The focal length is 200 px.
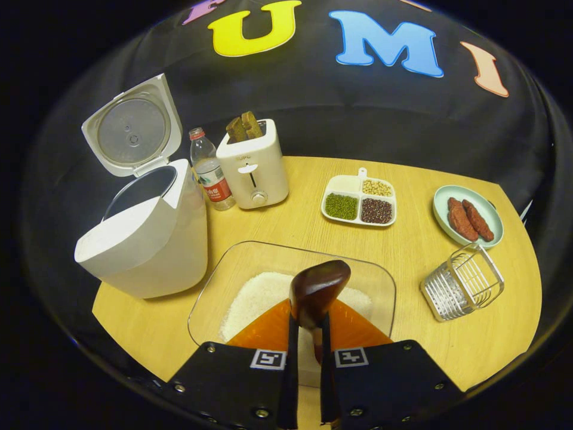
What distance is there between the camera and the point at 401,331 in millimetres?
192

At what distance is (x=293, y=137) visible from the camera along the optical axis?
594 millimetres

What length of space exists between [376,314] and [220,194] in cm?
40.6

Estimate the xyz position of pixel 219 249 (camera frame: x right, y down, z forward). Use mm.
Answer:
(-141, 81, 375)

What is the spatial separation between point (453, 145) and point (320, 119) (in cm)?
45.7

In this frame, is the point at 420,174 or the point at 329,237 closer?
the point at 329,237

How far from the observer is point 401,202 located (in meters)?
0.375

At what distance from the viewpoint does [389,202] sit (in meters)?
0.367

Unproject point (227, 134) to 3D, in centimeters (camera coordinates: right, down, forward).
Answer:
(-13.5, -20.3, 37.9)

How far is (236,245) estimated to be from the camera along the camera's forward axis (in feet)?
1.236

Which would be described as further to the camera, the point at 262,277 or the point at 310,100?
the point at 310,100

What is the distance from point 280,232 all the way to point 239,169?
0.161m

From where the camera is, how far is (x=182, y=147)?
0.697m

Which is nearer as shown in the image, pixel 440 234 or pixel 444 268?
pixel 444 268

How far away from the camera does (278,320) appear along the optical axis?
0.323 ft

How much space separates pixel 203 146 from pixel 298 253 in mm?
304

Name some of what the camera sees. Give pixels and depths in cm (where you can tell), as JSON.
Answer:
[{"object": "white toaster", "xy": [253, 168], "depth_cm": 34.2}, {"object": "metal wire chopstick holder", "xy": [461, 283]}, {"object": "clear glass dish", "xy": [234, 263]}, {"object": "dark wooden spoon", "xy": [317, 286], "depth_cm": 8.2}, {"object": "water bottle", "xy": [210, 172]}, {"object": "white rice cooker", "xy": [148, 238], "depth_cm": 18.3}]

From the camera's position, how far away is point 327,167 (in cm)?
51.2
